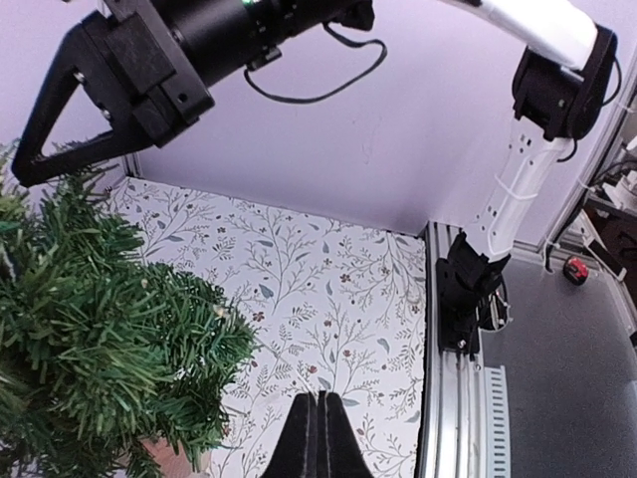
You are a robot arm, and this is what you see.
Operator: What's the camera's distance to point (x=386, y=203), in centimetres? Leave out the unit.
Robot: 71.0
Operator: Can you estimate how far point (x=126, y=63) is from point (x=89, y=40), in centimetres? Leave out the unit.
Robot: 3.0
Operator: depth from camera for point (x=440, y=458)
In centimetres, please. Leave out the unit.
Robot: 34.9
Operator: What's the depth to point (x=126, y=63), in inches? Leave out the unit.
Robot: 3.7
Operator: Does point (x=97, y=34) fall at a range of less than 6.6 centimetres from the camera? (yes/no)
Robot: No.
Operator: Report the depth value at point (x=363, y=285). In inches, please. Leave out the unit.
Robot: 22.2
